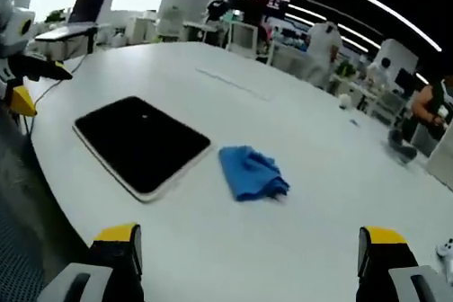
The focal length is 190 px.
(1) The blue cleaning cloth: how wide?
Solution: 3.1 inches
